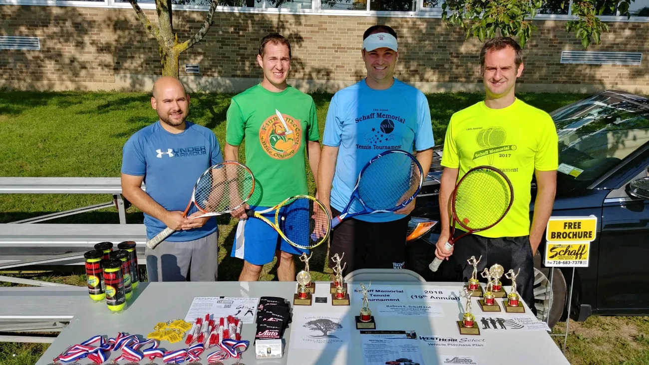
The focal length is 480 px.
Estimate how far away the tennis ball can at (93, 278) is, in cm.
270.5
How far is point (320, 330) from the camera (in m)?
2.510
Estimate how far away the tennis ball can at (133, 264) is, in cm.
286.3
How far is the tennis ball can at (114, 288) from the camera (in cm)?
264.3
